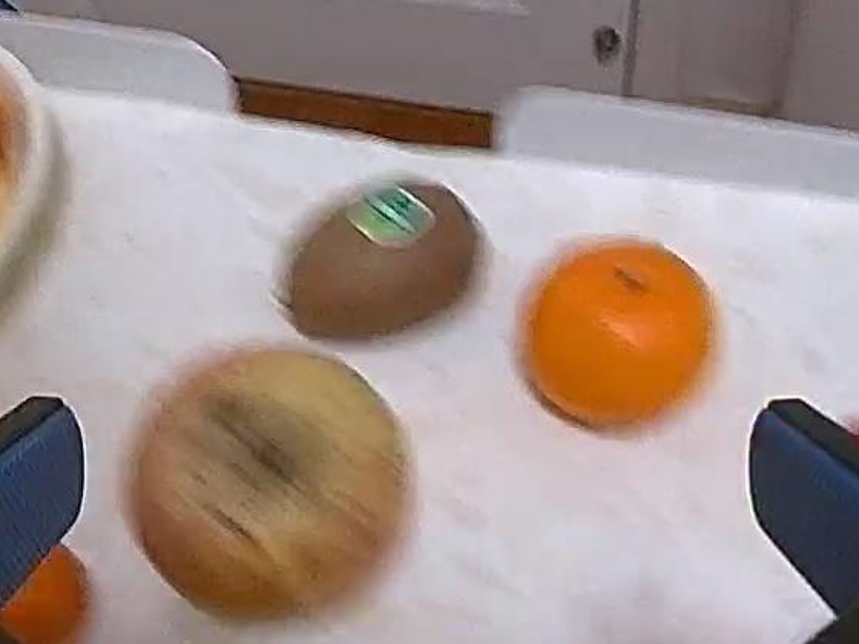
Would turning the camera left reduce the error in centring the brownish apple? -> Yes.
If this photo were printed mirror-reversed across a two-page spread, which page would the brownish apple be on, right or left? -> Right.
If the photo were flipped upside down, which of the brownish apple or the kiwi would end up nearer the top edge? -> The brownish apple.
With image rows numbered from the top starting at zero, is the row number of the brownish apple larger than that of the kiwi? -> Yes.
